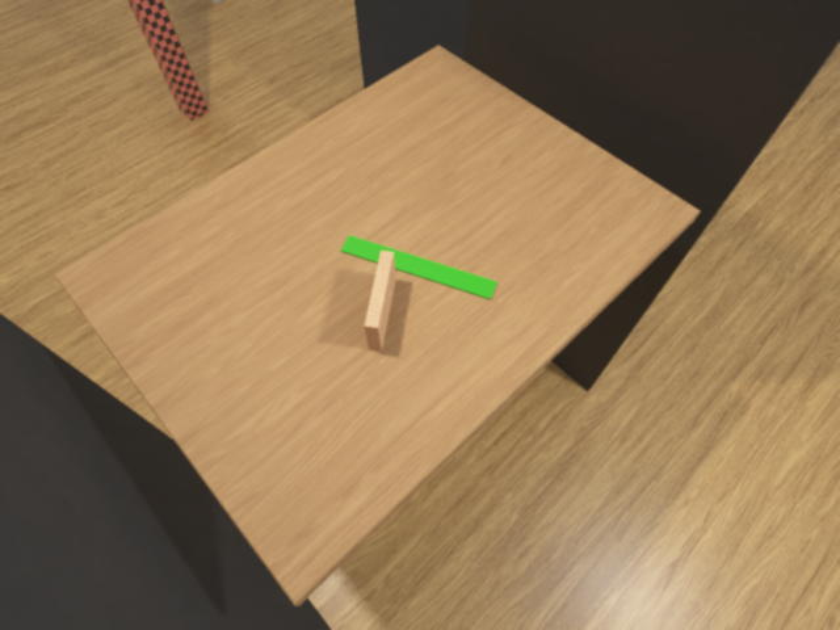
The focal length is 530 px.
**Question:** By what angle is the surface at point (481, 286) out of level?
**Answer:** Around 1 degree

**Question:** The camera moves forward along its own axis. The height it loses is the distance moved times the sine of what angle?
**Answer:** Around 60 degrees

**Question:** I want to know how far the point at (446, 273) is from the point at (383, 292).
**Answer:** Around 13.4 cm

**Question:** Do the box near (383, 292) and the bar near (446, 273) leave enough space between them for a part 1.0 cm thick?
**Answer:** Yes

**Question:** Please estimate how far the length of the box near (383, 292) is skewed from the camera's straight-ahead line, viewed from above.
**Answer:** Around 9 degrees

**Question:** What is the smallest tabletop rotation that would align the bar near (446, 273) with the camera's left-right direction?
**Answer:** Around 21 degrees

